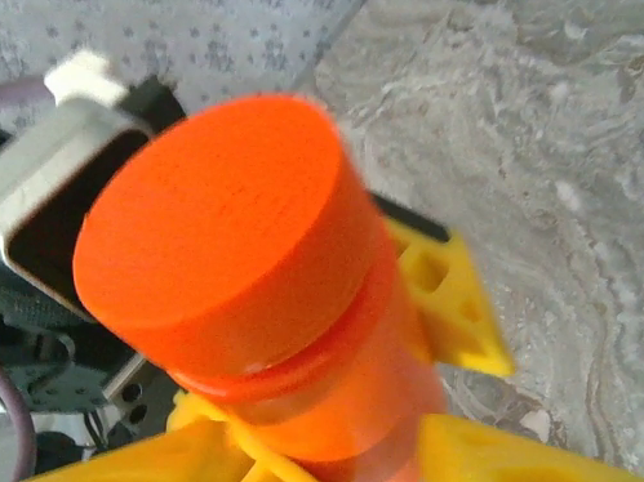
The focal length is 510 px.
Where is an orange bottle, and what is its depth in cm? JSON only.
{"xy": [234, 253], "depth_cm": 6.4}
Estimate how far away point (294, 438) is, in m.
0.090
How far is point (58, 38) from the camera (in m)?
0.598
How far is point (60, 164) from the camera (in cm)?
10.6
